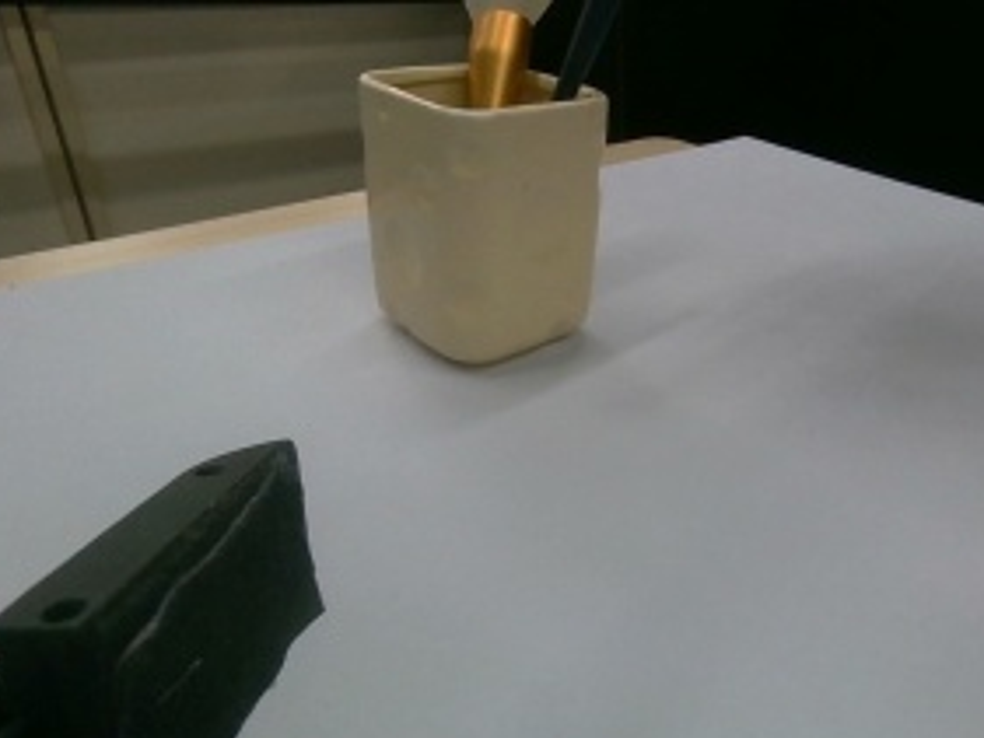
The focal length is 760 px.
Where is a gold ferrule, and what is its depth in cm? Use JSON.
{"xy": [502, 57], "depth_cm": 32.1}
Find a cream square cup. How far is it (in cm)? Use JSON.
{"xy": [481, 176], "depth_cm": 28.0}
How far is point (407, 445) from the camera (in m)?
0.284
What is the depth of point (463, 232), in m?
0.291
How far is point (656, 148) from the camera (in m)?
0.730
